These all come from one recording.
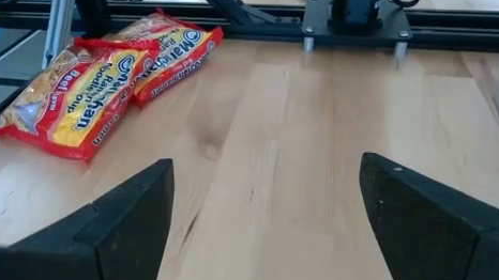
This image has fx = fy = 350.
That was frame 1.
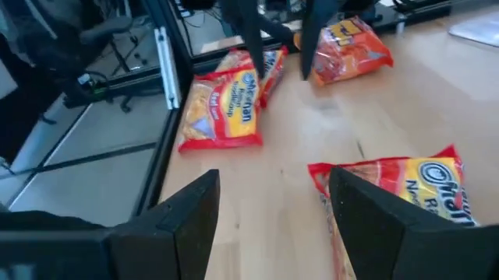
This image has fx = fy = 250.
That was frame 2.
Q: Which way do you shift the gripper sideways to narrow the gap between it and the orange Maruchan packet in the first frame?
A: left
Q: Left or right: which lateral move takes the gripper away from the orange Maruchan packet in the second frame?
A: left
